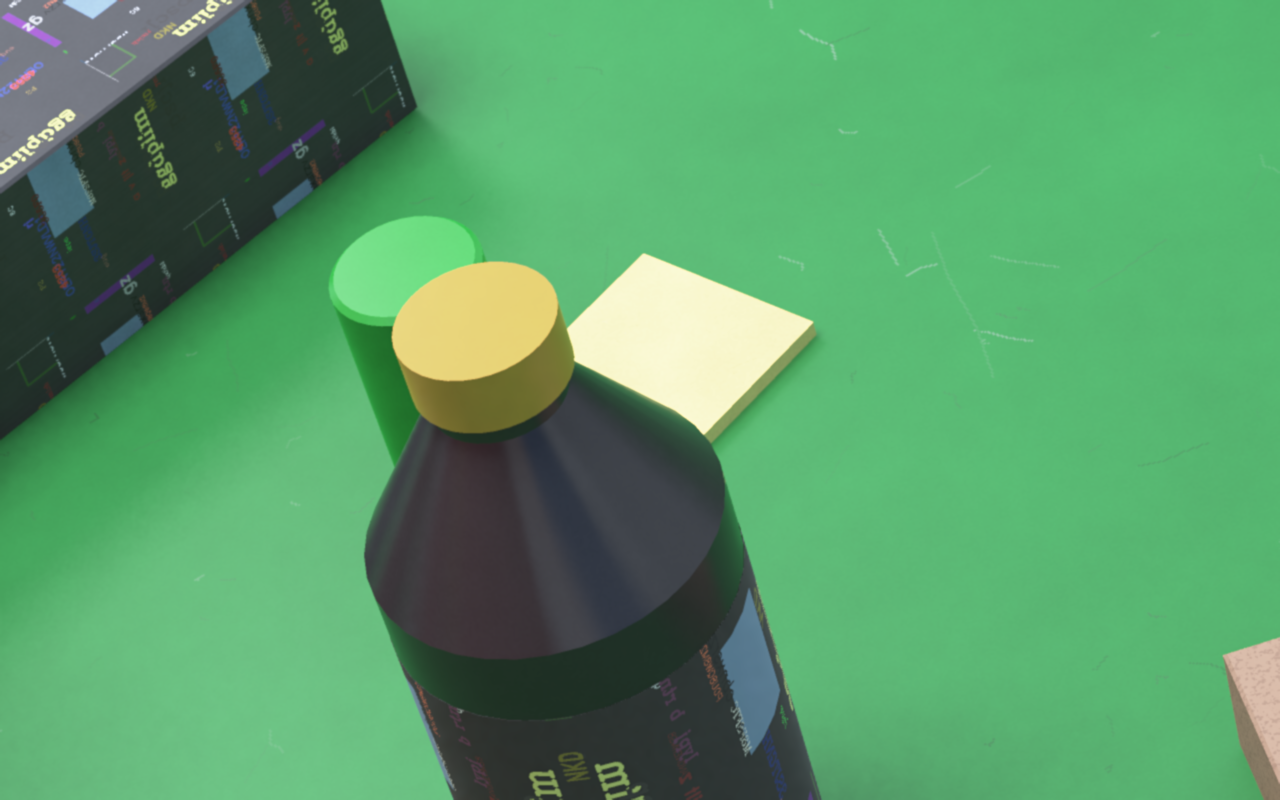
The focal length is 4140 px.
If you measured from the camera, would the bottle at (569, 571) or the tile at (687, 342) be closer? bottle
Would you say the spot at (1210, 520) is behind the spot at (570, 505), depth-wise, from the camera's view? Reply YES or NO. YES
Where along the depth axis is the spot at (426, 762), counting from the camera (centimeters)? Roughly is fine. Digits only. 89
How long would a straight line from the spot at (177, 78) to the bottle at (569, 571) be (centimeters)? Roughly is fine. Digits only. 29
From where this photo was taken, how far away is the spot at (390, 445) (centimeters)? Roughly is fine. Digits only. 93
